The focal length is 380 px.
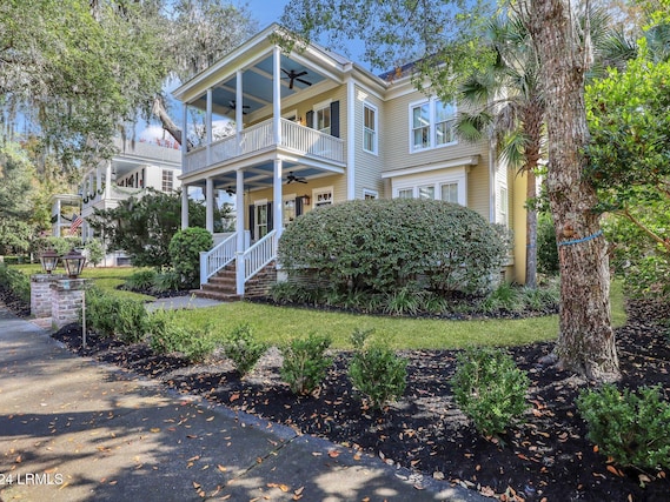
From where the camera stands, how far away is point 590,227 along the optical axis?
3204 mm

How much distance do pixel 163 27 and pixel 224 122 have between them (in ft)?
22.0

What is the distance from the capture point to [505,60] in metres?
9.01

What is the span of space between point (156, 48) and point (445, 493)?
13633 mm

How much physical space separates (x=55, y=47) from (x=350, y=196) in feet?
25.7

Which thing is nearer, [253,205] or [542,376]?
[542,376]

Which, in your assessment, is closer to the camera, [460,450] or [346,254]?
[460,450]

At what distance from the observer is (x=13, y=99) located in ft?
29.8

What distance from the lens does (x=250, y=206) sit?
51.1ft

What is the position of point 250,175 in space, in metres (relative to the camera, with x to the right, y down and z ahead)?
(-2.87, -2.57, 12.94)

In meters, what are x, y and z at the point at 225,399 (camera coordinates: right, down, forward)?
(-0.98, 1.33, 3.41)

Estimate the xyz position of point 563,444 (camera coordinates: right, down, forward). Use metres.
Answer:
(1.44, 1.23, 2.34)

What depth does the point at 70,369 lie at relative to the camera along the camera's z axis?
444cm

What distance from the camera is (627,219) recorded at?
131 inches

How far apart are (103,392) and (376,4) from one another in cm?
634

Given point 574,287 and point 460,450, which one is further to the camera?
point 574,287

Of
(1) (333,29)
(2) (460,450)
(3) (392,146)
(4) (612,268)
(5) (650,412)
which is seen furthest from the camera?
(3) (392,146)

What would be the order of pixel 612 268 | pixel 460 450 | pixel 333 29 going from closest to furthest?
pixel 460 450 → pixel 612 268 → pixel 333 29

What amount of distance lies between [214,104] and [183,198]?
4.16 m

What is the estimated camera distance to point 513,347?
4749 millimetres

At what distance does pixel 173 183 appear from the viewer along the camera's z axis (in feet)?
85.3

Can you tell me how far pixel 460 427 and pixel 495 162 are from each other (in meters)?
9.62

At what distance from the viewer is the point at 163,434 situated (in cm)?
282
